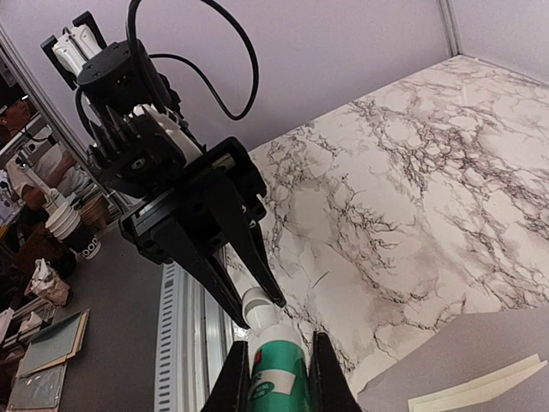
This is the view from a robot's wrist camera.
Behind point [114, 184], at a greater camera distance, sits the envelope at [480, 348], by 7.5 cm.
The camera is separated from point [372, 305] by 28.4 cm.
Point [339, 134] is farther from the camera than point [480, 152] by 20.7 cm.
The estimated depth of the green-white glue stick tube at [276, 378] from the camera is 6.9 cm.
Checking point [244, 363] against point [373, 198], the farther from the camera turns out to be point [373, 198].
